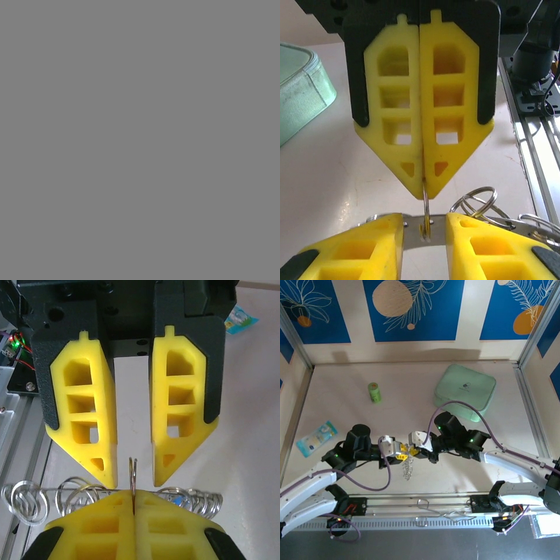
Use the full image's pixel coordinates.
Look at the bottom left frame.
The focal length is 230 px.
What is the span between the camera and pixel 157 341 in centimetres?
8.7

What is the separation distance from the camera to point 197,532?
62mm

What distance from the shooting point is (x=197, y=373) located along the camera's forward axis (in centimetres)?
9.0

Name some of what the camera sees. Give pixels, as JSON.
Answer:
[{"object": "small split ring", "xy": [133, 470]}]

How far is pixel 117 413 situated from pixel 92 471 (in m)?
0.24

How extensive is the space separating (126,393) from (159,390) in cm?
26.3

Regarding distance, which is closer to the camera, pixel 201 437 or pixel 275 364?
pixel 201 437

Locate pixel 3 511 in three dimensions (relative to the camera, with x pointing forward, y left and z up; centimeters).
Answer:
(24.8, 15.3, -10.2)

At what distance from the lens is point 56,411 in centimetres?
9.1

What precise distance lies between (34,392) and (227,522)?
0.995 ft

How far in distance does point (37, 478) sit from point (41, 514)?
4.3 centimetres

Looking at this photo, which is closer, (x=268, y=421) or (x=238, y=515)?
(x=238, y=515)

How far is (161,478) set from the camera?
9.7 centimetres

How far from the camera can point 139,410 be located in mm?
336

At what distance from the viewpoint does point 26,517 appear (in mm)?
246

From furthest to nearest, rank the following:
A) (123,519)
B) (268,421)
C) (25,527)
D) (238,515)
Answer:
1. (268,421)
2. (238,515)
3. (25,527)
4. (123,519)

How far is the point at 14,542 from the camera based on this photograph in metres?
0.23

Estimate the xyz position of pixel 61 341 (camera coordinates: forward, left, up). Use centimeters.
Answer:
(8.7, 3.1, 3.0)
